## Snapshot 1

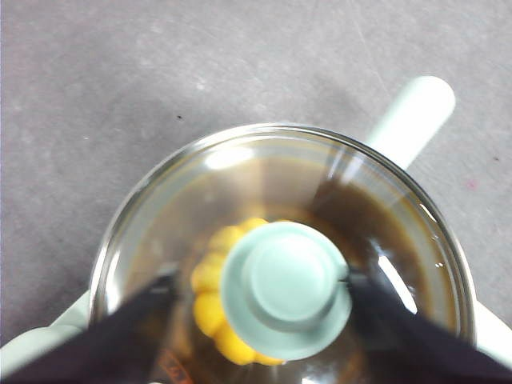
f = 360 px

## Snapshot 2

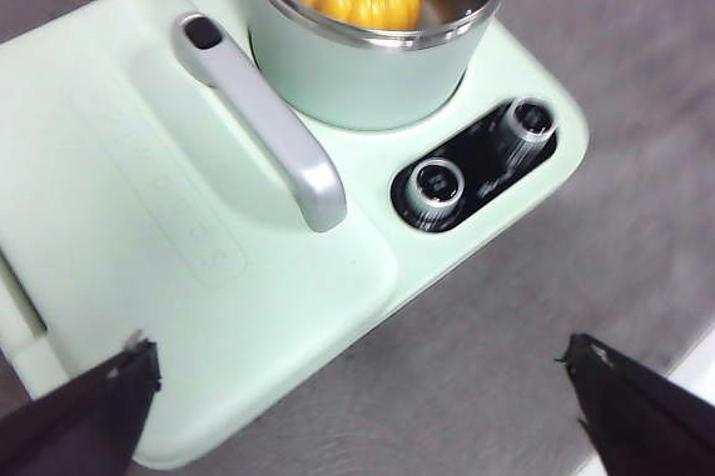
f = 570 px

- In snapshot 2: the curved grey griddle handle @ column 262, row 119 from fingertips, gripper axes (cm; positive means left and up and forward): [+5.3, +1.7, +18.4]
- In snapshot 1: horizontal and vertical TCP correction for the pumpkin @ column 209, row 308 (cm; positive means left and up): [+2.4, -3.1]
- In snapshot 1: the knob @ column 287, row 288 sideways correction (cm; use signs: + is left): -0.7
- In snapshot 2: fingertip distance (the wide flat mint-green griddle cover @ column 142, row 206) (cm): 22.0
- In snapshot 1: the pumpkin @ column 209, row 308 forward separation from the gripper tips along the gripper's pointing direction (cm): 2.4
